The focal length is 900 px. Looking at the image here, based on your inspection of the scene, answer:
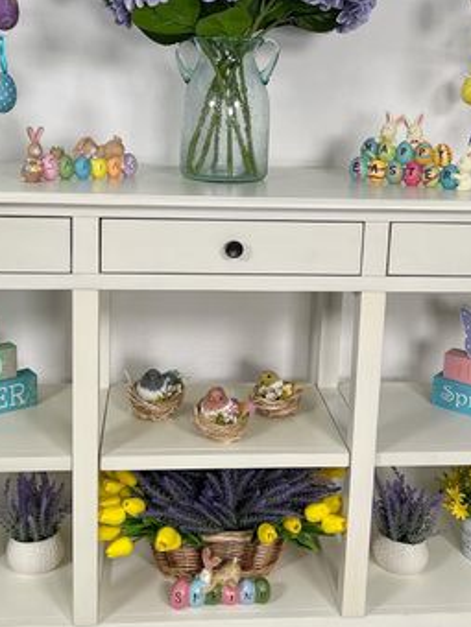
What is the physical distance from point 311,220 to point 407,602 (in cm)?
78

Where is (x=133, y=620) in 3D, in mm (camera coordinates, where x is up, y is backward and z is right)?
(-560, -1714, -187)

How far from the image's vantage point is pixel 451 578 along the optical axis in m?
1.88

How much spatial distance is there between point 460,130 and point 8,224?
3.39ft

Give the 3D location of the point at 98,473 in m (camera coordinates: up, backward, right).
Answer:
(-0.29, -1.67, -0.25)

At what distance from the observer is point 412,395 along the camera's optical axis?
6.48 ft

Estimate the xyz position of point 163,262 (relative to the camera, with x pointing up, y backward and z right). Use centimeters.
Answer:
(9, -154, -12)

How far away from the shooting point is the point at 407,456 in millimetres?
1708

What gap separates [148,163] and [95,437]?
617 mm

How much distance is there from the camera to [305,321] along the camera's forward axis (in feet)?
6.69

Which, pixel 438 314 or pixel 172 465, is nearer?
pixel 172 465

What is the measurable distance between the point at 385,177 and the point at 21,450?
0.84 m

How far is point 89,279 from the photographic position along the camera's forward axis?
60.6 inches

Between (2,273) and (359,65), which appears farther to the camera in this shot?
(359,65)

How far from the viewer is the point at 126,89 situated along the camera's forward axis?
6.10 ft

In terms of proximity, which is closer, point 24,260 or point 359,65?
point 24,260

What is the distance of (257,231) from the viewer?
5.06 ft

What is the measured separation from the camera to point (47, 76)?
72.3 inches

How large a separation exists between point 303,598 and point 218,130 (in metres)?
0.91

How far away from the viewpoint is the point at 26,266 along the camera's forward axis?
4.99 ft

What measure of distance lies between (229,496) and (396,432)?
1.13ft
